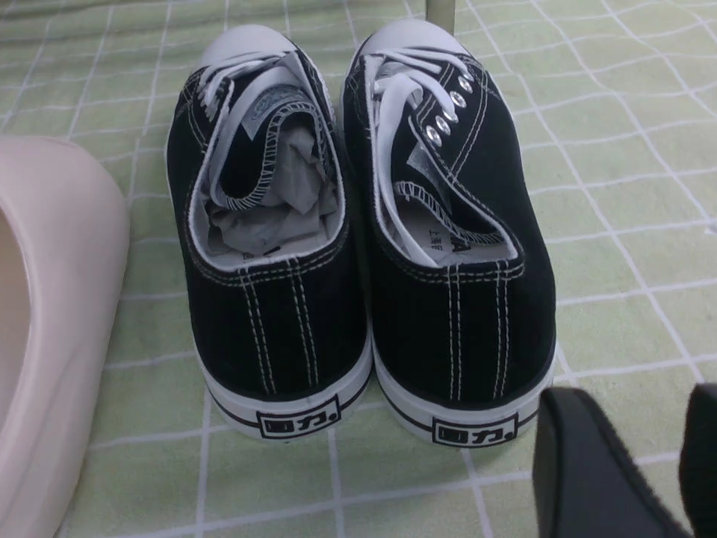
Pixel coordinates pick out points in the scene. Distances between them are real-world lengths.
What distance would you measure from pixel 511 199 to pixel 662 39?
0.300 metres

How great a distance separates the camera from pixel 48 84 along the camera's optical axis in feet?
1.592

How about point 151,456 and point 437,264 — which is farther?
point 151,456

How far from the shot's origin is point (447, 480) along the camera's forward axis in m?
0.238

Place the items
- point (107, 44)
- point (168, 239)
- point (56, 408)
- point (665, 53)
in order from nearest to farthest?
point (56, 408) < point (168, 239) < point (665, 53) < point (107, 44)

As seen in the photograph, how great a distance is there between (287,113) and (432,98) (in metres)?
0.056

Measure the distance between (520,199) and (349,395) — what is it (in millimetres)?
95

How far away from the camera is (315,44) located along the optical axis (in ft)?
1.632

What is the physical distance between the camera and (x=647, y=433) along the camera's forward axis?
24.7 centimetres

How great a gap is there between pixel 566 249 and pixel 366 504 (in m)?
0.157

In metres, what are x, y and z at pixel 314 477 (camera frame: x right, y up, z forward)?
(-0.016, -0.075, 0.244)

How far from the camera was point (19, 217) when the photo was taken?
0.868 feet

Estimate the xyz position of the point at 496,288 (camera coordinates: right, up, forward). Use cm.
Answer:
(4.2, -0.6, 20.4)

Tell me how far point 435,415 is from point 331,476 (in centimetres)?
4.5

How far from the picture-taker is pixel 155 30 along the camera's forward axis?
1.761 feet

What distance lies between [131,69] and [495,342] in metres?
0.385

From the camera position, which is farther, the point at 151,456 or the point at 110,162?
the point at 110,162

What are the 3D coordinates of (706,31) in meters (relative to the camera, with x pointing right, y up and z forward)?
(0.235, 0.160, 0.460)

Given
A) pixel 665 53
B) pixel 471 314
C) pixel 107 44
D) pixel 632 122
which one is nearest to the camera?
pixel 471 314

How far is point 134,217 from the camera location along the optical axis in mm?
364

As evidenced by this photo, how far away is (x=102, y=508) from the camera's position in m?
0.242

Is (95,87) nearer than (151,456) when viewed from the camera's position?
No

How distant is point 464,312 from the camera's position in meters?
0.208
